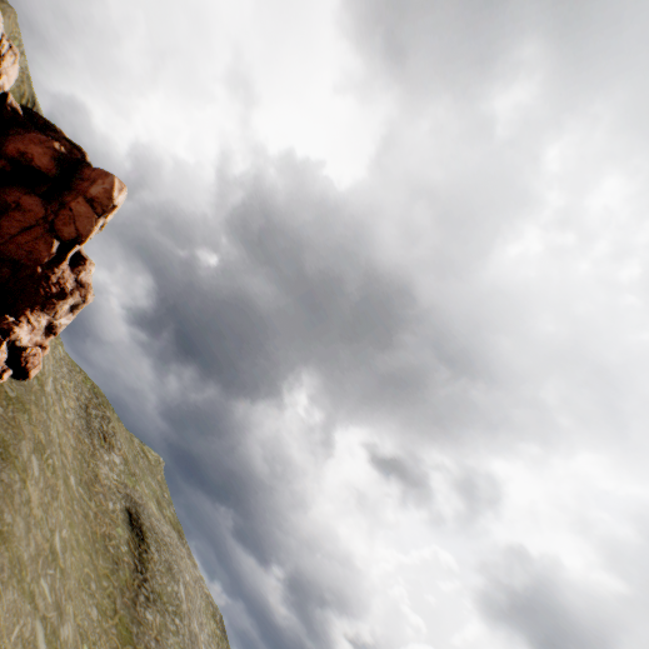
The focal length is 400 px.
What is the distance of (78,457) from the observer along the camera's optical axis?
30.5 meters

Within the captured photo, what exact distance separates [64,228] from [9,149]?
454 cm

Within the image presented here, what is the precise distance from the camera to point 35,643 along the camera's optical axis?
1318 cm

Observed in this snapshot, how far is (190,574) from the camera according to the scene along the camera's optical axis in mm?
41739

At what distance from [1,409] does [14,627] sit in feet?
25.8

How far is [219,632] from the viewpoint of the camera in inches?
1795

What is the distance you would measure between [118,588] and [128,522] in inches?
319

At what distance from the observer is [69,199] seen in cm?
2059

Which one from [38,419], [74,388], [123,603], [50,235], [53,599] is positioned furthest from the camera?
[74,388]

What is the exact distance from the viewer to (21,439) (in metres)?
15.9

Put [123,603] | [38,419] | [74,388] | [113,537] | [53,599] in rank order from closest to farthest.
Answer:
[53,599], [38,419], [123,603], [113,537], [74,388]

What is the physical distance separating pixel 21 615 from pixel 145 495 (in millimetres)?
34135

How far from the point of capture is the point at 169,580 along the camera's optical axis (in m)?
32.8

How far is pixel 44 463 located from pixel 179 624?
71.8 feet

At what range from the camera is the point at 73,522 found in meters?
24.0

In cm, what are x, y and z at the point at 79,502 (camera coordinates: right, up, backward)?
(-1753, -1259, -2673)

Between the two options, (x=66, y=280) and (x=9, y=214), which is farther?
(x=66, y=280)

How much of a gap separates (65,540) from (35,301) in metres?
12.3

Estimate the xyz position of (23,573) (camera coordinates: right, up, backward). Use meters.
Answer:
(-10.89, -8.93, -13.32)

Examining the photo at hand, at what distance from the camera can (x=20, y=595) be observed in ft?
41.9

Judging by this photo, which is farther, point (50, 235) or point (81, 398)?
point (81, 398)

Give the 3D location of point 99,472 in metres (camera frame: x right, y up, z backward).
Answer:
(-20.20, -13.13, -33.70)

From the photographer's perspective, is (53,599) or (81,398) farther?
(81,398)
